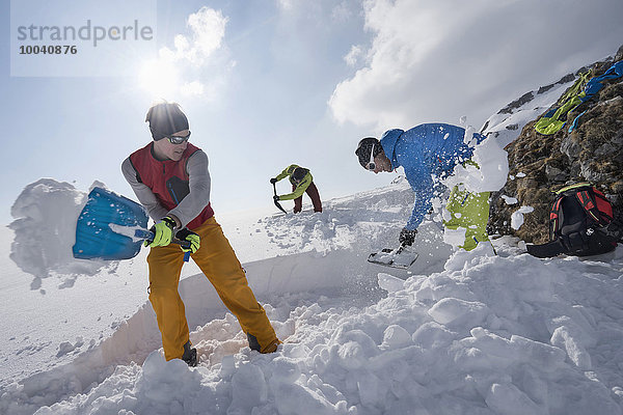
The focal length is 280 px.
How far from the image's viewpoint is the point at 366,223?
527 centimetres

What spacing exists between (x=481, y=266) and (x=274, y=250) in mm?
2553

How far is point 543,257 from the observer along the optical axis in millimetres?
2766

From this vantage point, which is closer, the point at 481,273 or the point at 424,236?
the point at 481,273

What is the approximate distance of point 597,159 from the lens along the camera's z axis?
3031mm

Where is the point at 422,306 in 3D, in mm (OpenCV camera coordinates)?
(634, 568, 1598)

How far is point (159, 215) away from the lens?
2.16 m

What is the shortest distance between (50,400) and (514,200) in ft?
16.8

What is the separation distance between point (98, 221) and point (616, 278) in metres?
3.38

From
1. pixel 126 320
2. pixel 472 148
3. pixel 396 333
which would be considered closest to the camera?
pixel 396 333

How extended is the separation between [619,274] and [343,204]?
6.65 meters

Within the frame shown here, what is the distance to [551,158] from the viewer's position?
364 cm

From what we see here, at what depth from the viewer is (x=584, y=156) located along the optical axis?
3.16m

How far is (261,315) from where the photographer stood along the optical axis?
2.00 meters

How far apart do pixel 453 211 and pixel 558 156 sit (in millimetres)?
1939

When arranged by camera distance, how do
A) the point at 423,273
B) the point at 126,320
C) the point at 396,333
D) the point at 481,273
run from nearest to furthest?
the point at 396,333 → the point at 481,273 → the point at 126,320 → the point at 423,273

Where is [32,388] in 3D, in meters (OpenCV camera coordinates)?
(-1.68, 1.09, 1.68)

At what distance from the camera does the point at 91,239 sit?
1.56 metres

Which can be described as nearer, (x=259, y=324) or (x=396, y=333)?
(x=396, y=333)

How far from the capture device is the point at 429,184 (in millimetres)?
2783

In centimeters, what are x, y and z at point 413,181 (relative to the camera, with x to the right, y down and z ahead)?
(104, -27, 283)

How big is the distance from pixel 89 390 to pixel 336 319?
1782mm

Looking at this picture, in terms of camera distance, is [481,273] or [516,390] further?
[481,273]
